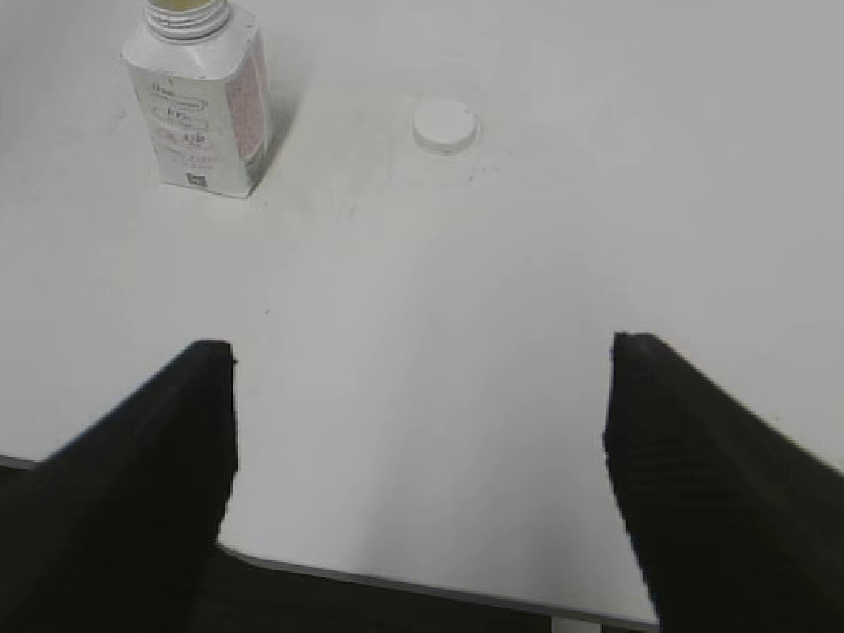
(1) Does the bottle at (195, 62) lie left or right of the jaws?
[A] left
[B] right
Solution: A
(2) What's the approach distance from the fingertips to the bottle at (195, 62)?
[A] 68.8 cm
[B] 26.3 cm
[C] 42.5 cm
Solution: B
